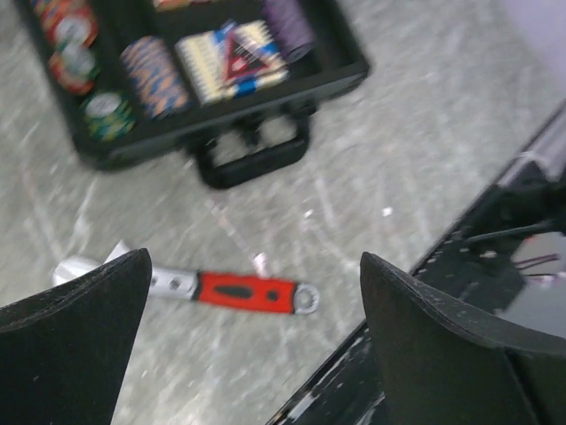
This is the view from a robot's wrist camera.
The case handle at (263, 162): still ahead of the fingertips after they advance 0.13 meters in the direction they face?
Yes
